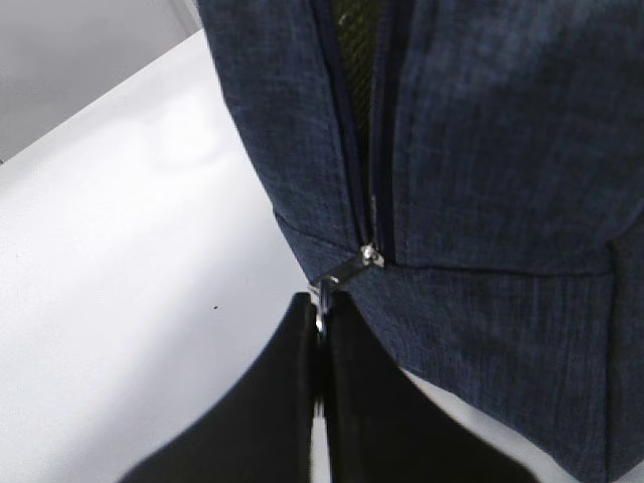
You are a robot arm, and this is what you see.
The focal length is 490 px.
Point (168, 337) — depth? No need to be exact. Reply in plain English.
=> Its depth is about 28 centimeters.
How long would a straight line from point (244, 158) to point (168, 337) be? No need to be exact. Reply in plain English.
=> It comes to 16 centimeters.
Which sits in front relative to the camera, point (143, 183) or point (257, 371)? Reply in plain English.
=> Point (257, 371) is closer to the camera.
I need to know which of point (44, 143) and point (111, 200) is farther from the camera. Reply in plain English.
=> Point (44, 143) is the farther one.
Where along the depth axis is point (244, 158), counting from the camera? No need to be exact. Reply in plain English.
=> It's about 39 centimeters away.
